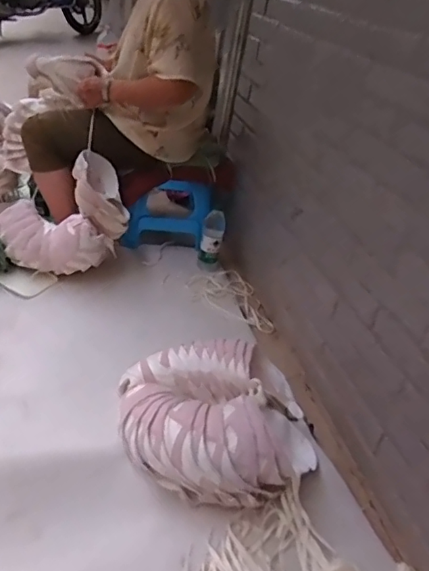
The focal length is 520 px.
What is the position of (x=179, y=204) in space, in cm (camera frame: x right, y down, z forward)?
(-14.4, -33.3, 208.6)

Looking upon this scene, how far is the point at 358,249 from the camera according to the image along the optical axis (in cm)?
104.5

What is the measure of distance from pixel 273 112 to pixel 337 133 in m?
0.41

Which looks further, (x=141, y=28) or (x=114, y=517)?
(x=141, y=28)

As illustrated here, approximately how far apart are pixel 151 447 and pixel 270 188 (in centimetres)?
86.5

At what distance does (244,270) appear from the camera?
1.63 m

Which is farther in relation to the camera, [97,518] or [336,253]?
[336,253]

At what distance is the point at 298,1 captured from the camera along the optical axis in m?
1.34

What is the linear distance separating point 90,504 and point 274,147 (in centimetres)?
106.3

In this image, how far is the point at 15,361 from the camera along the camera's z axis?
4.090ft

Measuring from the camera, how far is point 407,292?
3.040 feet

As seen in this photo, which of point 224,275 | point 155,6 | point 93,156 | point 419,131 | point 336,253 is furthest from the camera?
point 224,275

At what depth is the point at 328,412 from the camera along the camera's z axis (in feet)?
3.88

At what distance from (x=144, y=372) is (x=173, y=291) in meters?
0.52

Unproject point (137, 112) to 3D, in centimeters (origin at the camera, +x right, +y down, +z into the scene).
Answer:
(-21.5, -48.4, 139.2)

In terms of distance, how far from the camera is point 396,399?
3.161 feet

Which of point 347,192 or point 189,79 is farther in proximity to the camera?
point 189,79

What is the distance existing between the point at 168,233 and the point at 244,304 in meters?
0.37

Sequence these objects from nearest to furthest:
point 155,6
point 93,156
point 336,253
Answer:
point 336,253 < point 155,6 < point 93,156

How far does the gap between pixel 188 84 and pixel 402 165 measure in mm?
673

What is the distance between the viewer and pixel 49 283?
58.26 inches

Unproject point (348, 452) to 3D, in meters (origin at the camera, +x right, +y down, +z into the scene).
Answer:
(0.273, 0.338, 1.106)

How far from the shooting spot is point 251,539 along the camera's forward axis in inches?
36.91
